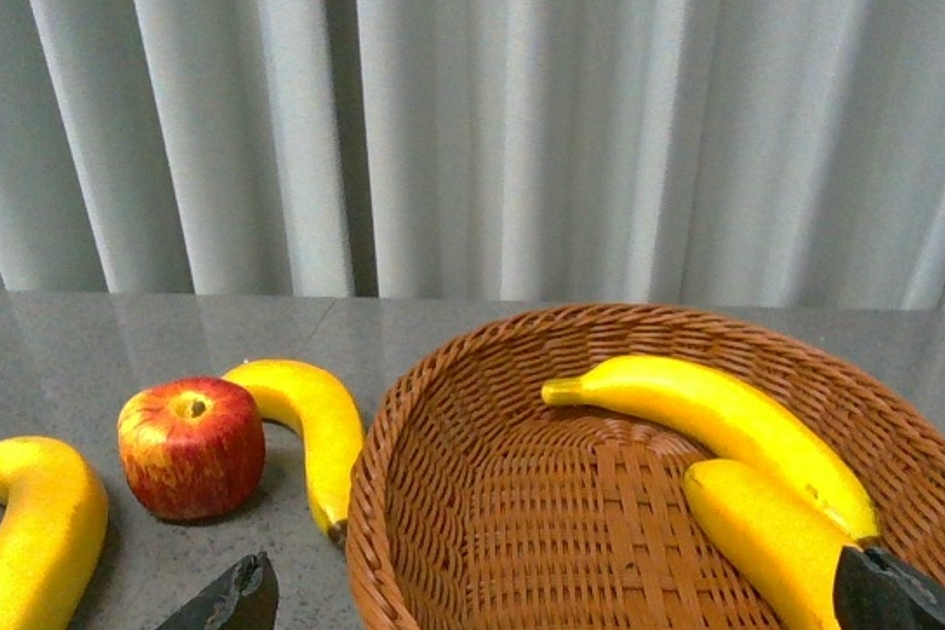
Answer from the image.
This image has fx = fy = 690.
Input: Can you tell whether the apple @ [190, 431] is broader than 0.1 m? Write 1 for yes and 0 for no.
Output: 0
Input: how far between the wicker basket @ [544, 599] and the apple @ [190, 431]
Report lengths in m.
Output: 0.188 m
